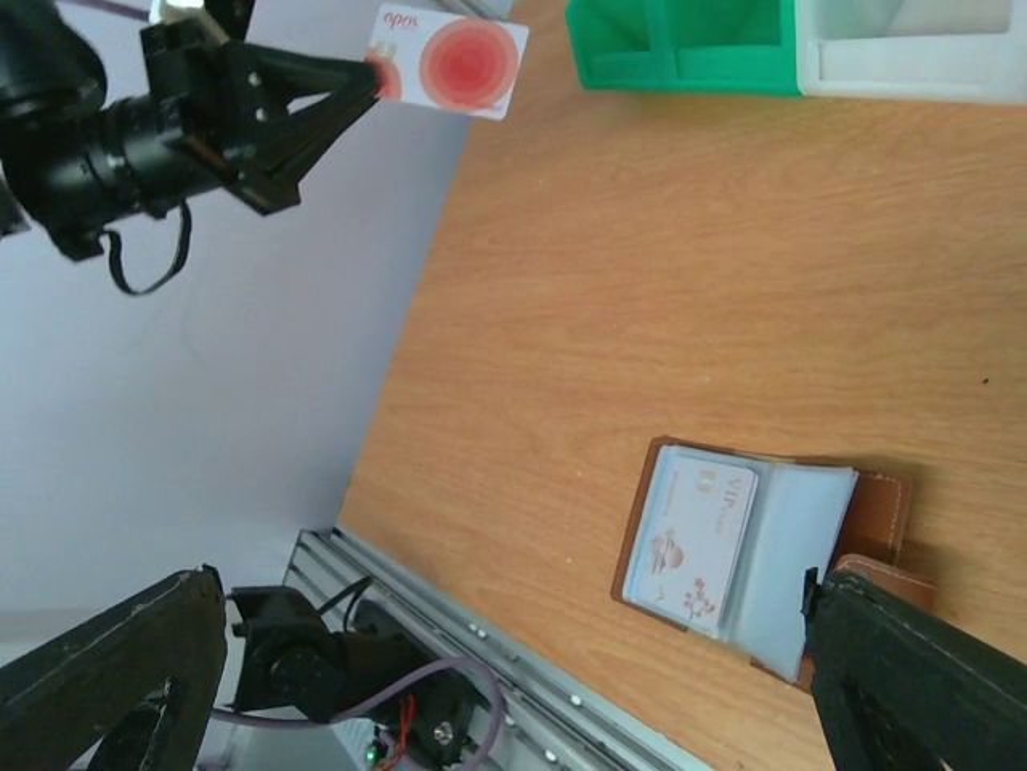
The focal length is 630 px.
1. what depth is the green plastic bin located at (732, 48) at
No need to be exact.
400 mm
2. What is the depth value of the card holder located at (790, 537)? No need to be exact.
296 mm
3. Length of the pale VIP credit card located at (700, 498) (longest side)? No need to be exact.
88 mm
